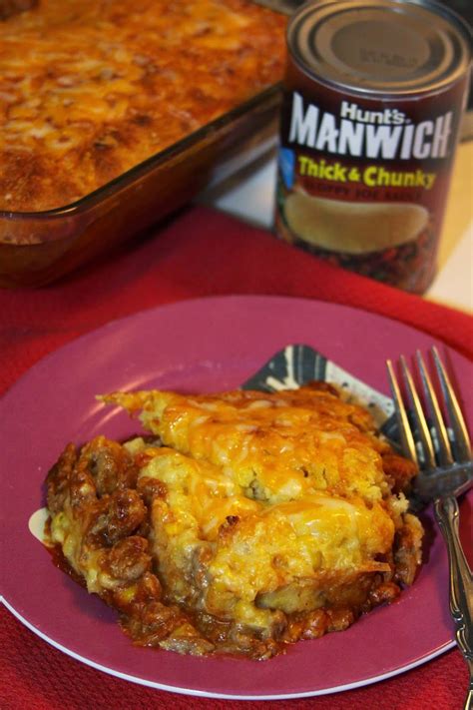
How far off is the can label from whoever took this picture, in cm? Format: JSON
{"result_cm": 69.5}
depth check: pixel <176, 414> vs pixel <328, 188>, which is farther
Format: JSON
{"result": "pixel <328, 188>"}
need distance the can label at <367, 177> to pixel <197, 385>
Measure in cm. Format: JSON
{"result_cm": 12.4}
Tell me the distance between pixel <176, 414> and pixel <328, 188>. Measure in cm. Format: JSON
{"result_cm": 15.7}
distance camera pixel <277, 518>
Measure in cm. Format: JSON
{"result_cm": 56.0}
